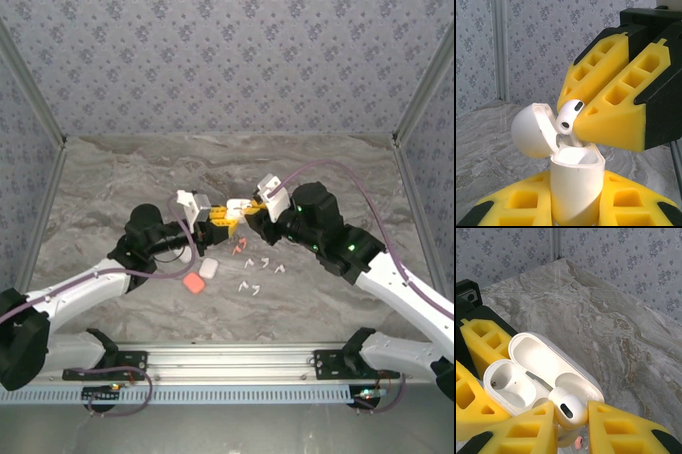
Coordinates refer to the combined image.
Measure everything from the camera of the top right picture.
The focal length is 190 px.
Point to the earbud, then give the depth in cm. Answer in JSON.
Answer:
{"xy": [568, 117], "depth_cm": 8.6}

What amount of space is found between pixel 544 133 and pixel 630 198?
0.041 m

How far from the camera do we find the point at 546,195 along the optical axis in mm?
65

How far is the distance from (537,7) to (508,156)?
52.4 cm

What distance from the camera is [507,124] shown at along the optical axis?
633 mm

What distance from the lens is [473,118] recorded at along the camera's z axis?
63.6cm

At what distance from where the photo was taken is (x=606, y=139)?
0.288 ft

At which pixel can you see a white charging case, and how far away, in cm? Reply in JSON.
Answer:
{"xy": [576, 186], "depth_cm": 6.2}

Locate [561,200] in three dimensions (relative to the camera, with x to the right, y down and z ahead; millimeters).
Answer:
(-3, 31, 64)

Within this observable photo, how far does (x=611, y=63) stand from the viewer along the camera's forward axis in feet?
0.343

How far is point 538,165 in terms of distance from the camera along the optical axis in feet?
1.557

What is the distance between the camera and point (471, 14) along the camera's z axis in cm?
61.0

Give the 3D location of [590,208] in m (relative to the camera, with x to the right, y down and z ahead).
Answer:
(0.008, 0.033, 0.064)

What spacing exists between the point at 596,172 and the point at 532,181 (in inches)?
1.12

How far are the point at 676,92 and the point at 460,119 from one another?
2.236 feet

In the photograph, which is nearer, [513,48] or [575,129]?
[575,129]

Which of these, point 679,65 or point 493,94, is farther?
point 493,94

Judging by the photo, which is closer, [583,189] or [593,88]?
[583,189]

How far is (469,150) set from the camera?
1.606 feet
